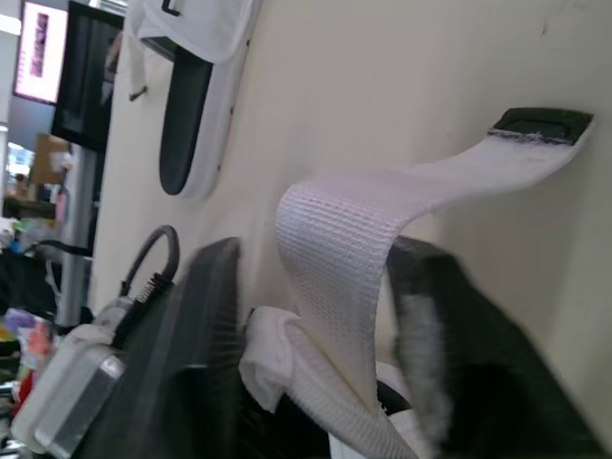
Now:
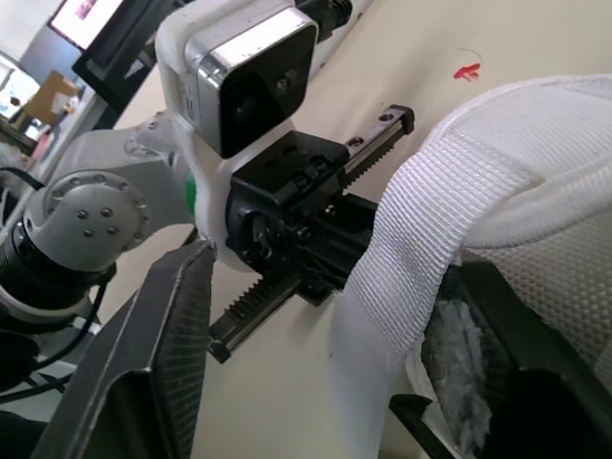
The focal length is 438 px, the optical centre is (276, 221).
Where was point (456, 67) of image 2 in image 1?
hidden
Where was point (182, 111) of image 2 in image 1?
hidden
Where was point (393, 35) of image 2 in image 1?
[257, 146]
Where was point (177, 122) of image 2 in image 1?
hidden
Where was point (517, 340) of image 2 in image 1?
on the gripper
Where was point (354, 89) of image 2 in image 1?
[243, 207]
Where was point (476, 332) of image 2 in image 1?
on the gripper
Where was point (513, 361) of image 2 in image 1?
on the gripper
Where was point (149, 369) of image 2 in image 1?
on the gripper
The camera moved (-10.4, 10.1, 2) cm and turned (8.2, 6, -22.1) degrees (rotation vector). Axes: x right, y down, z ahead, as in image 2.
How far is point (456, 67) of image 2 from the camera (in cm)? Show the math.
In image 1: hidden, so can't triangulate
Depth: about 21.5 cm
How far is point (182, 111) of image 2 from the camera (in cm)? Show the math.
In image 1: hidden, so can't triangulate
Depth: about 15.4 cm
